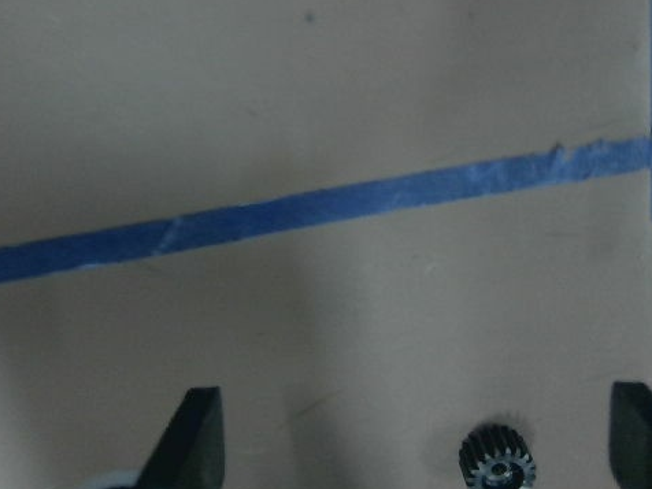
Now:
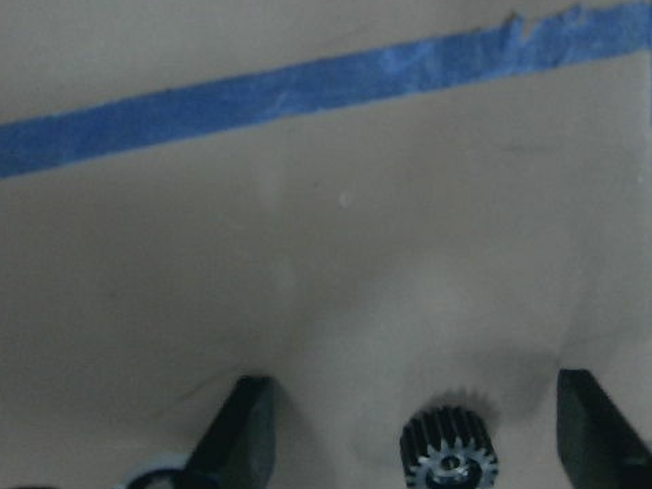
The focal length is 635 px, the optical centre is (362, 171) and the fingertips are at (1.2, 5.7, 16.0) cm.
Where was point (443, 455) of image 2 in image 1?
[494, 462]
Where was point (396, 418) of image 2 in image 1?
[457, 435]
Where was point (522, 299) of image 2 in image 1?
[555, 343]
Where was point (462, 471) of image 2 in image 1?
[508, 476]
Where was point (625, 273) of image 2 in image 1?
[630, 325]
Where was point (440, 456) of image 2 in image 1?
[492, 463]
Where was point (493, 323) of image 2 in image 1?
[533, 362]
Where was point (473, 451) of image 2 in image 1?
[518, 458]
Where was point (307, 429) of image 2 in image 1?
[389, 443]
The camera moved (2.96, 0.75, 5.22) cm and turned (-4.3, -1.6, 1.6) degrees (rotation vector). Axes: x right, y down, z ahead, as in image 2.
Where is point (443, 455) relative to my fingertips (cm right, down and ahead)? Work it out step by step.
Match in image 1: (494, 462)
Lens distortion: small
With the camera's turn undone = (494, 462) rotated by (4.3, 1.6, -1.6) degrees = (516, 404)
Parallax in x = 516 - 443 = 73 px
Pixels from centre = 516 - 362 = 154 px
Depth = (focal length · move right - pixels from centre · move ahead) / parallax = (635 · 2.96 - 154 · 5.22) / 73 = (1879.6 - 803.88) / 73 = 1075.72 / 73 = 14.7 cm
Right of the camera = (x - centre x) · depth / focal length = (443 - 362) · 14.7 / 635 = 1.9 cm
Down from the camera = (y - centre y) · depth / focal length = (455 - 171) · 14.7 / 635 = 6.6 cm
Offset = (right, down, depth) - fingertips = (1.9, 6.6, 14.7) - (1.2, 5.7, 16.0) = (0.7, 0.9, -1.3) cm
Is that point where the fingertips would close? yes
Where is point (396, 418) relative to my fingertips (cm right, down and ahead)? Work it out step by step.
Match in image 1: (457, 435)
Lens distortion: small
With the camera's turn undone = (457, 435) rotated by (4.3, 1.6, -1.6) degrees = (479, 379)
Parallax in x = 479 - 396 = 83 px
Pixels from centre = 479 - 362 = 117 px
Depth = (focal length · move right - pixels from centre · move ahead) / parallax = (635 · 2.96 - 117 · 5.22) / 83 = (1879.6 - 610.74) / 83 = 1268.86 / 83 = 15.3 cm
Right of the camera = (x - centre x) · depth / focal length = (396 - 362) · 15.3 / 635 = 0.8 cm
Down from the camera = (y - centre y) · depth / focal length = (418 - 171) · 15.3 / 635 = 6.0 cm
Offset = (right, down, depth) - fingertips = (0.8, 6.0, 15.3) - (1.2, 5.7, 16.0) = (-0.4, 0.3, -0.7) cm
Is that point where the fingertips would close? yes
